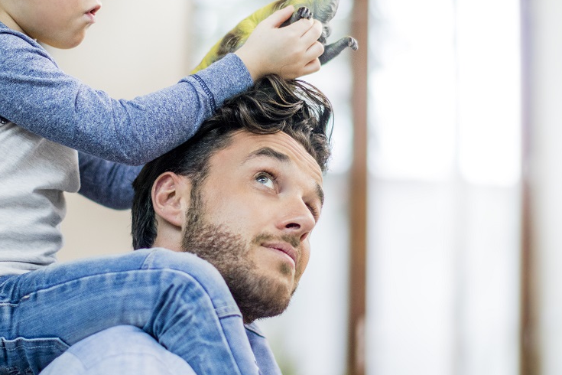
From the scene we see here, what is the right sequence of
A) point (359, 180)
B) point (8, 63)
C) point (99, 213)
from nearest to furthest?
point (8, 63)
point (99, 213)
point (359, 180)

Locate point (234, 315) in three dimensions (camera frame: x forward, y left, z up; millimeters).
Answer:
(1215, 56, -154)

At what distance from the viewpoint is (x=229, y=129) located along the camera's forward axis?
156 centimetres

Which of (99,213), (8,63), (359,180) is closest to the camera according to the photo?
(8,63)

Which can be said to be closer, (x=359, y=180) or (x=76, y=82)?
(x=76, y=82)

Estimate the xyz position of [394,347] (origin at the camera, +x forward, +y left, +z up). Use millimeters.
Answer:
(5110, -578, -813)

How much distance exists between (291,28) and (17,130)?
1.41 ft

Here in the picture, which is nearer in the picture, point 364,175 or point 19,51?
point 19,51

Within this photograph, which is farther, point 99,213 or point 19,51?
point 99,213

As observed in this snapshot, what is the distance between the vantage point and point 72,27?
1.56 meters

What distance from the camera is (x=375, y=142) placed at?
5209mm

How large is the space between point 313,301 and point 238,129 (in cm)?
356

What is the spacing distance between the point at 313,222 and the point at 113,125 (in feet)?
1.10

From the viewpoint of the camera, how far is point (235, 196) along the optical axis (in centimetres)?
149

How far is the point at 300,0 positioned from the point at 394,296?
369cm

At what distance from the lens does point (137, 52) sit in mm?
4443

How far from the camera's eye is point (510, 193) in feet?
17.6

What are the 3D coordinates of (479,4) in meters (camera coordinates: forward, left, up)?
(5.42, -1.06, 0.98)

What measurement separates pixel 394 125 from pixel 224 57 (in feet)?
12.3

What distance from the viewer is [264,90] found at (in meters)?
1.57

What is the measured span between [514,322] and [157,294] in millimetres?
4332

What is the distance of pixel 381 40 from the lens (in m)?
5.26

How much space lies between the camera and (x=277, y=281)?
1.46 m
